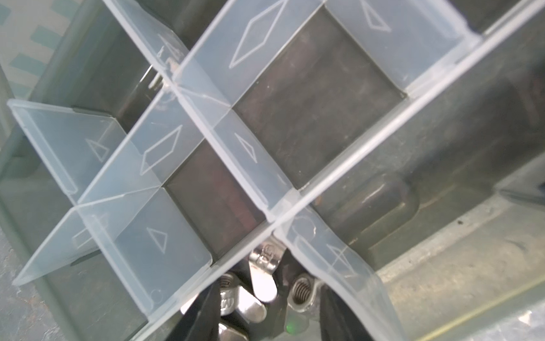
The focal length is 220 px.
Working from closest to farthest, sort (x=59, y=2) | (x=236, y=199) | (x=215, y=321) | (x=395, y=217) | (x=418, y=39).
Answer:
(x=418, y=39), (x=215, y=321), (x=395, y=217), (x=236, y=199), (x=59, y=2)

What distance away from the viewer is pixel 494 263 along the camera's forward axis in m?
0.11

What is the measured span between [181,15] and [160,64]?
0.07 meters

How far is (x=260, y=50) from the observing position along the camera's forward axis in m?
0.11

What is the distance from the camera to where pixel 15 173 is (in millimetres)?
137

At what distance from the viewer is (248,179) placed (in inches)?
3.11

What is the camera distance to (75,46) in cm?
10.8

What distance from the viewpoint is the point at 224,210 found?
0.467 ft

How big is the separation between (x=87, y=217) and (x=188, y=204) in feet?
0.19

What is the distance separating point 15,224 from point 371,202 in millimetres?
220

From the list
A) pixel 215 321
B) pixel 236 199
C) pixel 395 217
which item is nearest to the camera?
pixel 215 321

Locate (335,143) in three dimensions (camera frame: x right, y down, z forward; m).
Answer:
(0.035, -0.014, 0.121)

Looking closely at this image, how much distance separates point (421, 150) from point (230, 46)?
103mm

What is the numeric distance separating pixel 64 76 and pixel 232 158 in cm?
11.2

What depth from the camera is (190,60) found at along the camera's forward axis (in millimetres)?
78

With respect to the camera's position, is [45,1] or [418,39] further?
[45,1]

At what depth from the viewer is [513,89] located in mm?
100

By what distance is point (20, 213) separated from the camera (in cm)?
13.9

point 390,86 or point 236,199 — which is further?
point 236,199

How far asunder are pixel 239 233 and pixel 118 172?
0.07 meters

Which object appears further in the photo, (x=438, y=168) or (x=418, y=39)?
(x=438, y=168)

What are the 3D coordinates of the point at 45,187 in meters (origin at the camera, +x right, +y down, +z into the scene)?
(-0.170, 0.012, 0.158)

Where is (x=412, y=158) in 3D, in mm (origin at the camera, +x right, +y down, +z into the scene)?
(72, -6, 112)
